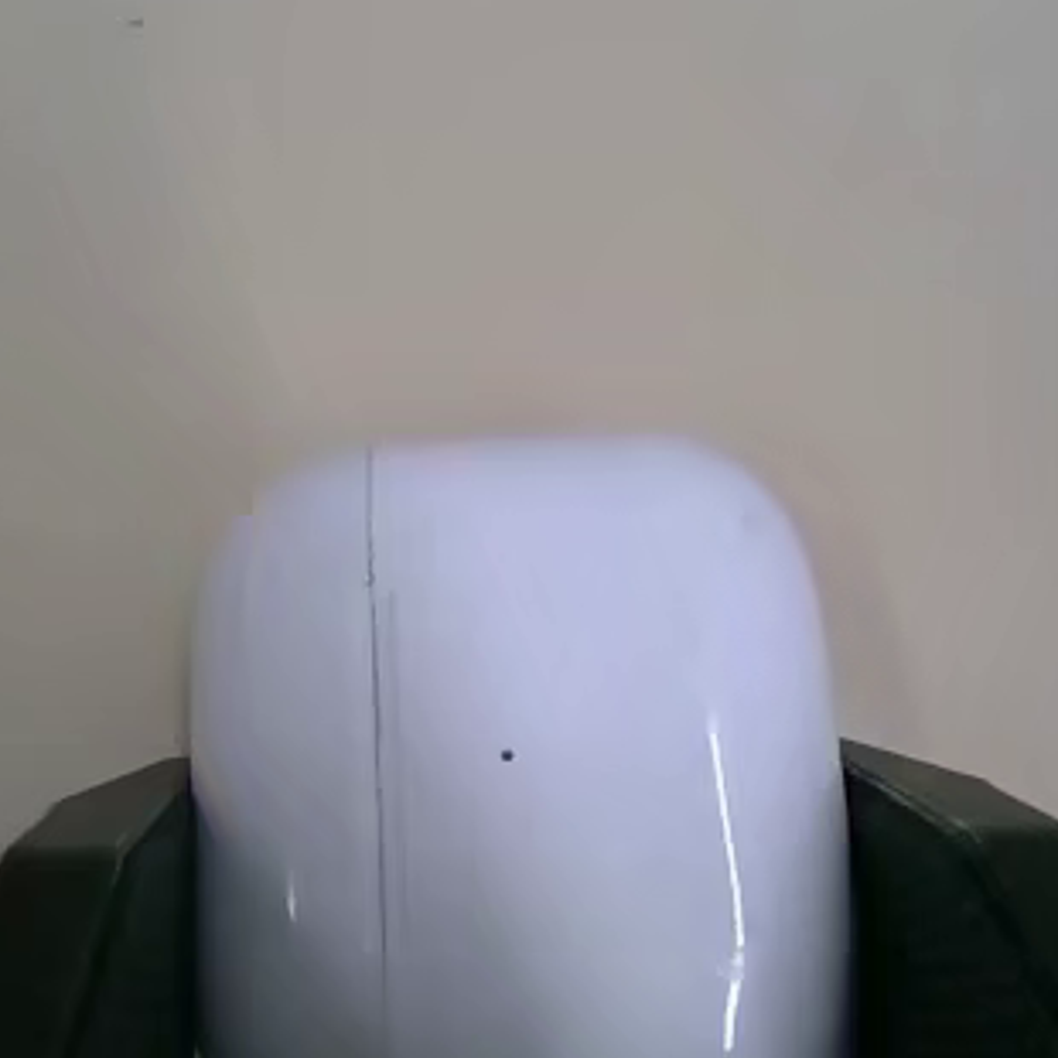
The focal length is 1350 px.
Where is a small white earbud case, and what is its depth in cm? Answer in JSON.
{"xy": [520, 807], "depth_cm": 8.1}
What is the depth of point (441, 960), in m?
0.079
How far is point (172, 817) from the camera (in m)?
0.082
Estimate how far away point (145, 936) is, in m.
0.074
